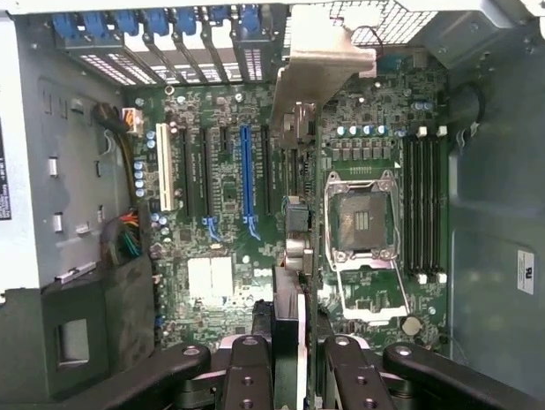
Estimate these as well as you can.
how far away is the motherboard located at column 220, row 239 from the camera in this shot
Answer in a sentence.
From the lens, the motherboard located at column 220, row 239 is about 358 millimetres away.
Given point column 46, row 25 and point column 272, row 81, return the one farther from the camera. Answer in a sentence.
Seen from the camera, of point column 46, row 25 and point column 272, row 81 the further one is point column 272, row 81.
Along the viewing direction, how far away is the socket located at column 361, row 216? Answer in a sentence.
The socket located at column 361, row 216 appears at a camera distance of 358 millimetres.
